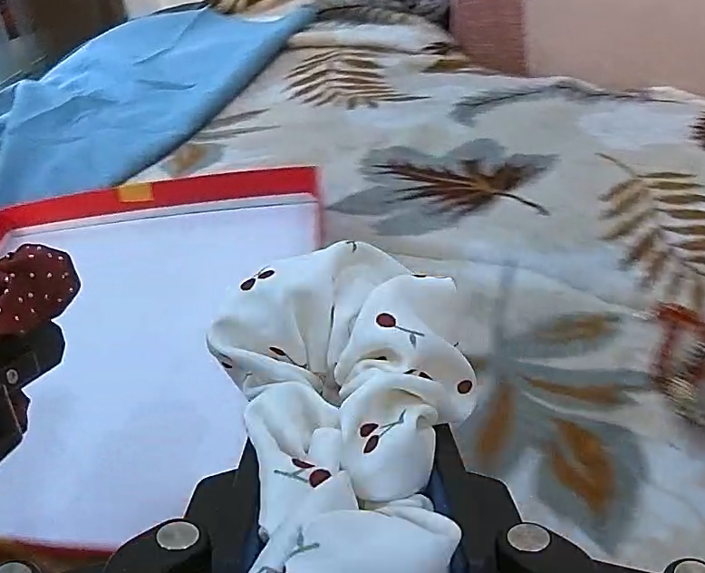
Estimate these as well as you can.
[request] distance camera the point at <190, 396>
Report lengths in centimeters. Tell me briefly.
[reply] The estimated depth of the point at <190, 396> from the camera is 27.2cm.
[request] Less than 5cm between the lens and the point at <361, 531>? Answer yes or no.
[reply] No.
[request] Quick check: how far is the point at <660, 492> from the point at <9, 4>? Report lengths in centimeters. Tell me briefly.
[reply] The real-world distance between the point at <660, 492> and the point at <9, 4> is approximately 128.1cm.
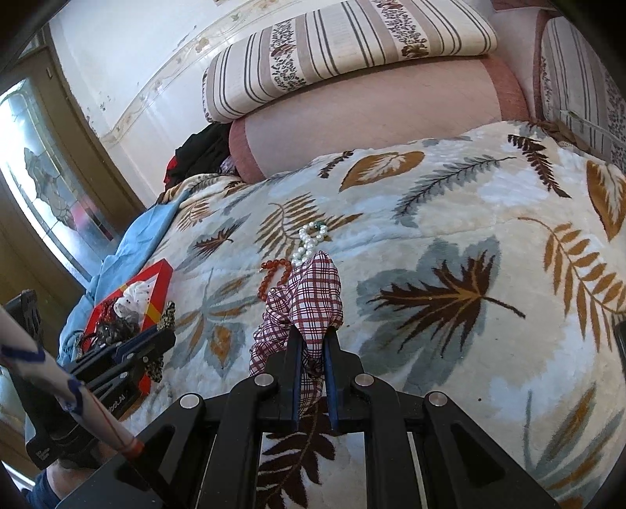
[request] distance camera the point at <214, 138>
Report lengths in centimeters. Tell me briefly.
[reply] The estimated depth of the point at <214, 138> from the camera is 69.7cm.
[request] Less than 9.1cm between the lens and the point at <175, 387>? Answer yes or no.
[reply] No.
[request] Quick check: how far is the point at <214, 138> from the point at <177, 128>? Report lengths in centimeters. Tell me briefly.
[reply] The real-world distance between the point at <214, 138> and the point at <177, 128> is approximately 34.5cm.
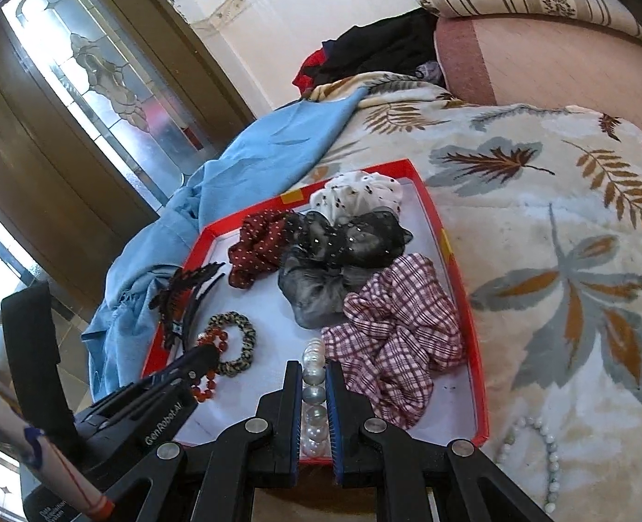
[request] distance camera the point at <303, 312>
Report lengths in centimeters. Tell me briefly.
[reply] The estimated depth of the point at <303, 312> from the camera is 19.4cm.
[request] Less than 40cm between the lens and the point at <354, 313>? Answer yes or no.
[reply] Yes.
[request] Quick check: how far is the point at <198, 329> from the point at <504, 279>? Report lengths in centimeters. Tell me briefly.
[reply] The real-world distance between the point at <198, 329> and the point at <504, 279> is approximately 26.9cm.
